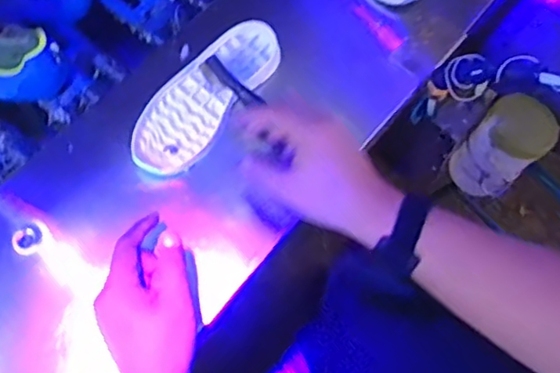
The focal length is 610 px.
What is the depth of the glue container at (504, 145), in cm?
69.8
